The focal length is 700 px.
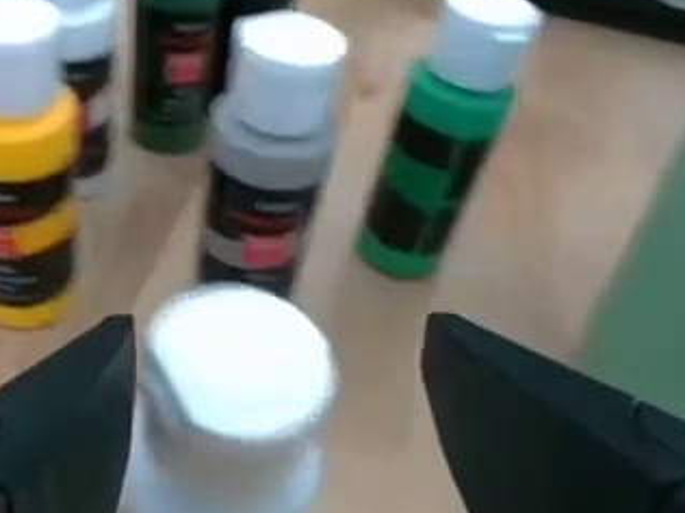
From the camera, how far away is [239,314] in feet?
0.35

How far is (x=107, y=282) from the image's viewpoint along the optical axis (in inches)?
9.02

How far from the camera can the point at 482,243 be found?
28.8 cm

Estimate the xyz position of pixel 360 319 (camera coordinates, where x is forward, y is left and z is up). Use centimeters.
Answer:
(24.5, -0.5, -2.1)

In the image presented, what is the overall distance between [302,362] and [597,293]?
0.663ft

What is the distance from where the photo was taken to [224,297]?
0.359 feet

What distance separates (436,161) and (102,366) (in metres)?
0.16

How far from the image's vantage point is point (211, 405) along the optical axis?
9.6cm

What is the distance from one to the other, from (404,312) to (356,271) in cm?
2.3

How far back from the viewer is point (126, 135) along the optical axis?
11.36 inches

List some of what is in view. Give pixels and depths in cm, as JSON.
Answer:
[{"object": "small white-capped paint bottle", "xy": [222, 425], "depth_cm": 9.4}]

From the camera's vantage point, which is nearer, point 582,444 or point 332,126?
point 582,444

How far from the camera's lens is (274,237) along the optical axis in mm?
195

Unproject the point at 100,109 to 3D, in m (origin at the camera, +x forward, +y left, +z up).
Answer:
(0.230, 0.083, 0.051)

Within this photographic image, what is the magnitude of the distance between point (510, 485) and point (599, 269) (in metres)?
0.22

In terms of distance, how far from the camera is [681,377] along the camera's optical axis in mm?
213

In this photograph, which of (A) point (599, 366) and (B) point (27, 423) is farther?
(A) point (599, 366)

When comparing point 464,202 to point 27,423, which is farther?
point 464,202
